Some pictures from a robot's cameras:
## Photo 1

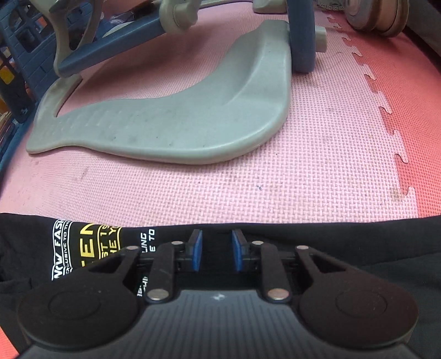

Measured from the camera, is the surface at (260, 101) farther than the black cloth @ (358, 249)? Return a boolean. True
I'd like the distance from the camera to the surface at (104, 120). 28.0 centimetres or so.
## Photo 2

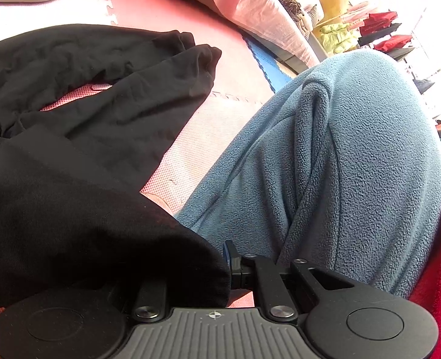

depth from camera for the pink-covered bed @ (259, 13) Around 93.6 centimetres.
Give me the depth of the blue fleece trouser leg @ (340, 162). Approximately 17.3 centimetres.
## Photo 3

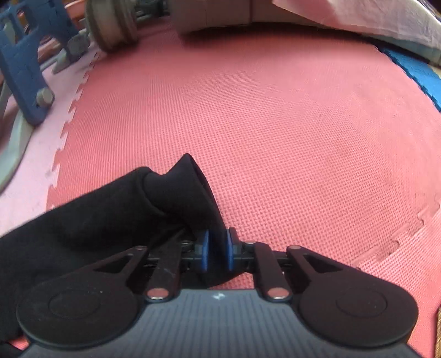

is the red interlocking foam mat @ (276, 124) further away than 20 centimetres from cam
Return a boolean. True
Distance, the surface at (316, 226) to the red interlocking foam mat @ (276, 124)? Approximately 14.6 centimetres.
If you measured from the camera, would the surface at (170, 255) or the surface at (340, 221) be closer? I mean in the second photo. It looks like the surface at (170, 255) is nearer.
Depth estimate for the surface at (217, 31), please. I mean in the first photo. 39.0 centimetres, roughly.
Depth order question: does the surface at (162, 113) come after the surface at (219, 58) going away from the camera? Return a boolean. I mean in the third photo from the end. False
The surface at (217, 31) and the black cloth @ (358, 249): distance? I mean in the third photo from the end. roughly 50.4 centimetres
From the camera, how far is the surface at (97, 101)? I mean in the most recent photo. About 33.4 centimetres from the camera.
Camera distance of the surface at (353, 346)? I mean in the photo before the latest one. About 3.8 centimetres from the camera.
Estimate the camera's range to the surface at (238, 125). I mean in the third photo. Estimated at 26.6 centimetres.
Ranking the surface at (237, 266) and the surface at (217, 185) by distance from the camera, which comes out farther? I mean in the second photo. Farther: the surface at (217, 185)
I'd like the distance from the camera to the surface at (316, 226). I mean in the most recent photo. Maybe 19.6 centimetres.
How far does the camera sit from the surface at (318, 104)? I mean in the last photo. Depth: 28.2 centimetres.
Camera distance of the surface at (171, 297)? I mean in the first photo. That's 5.8 centimetres.
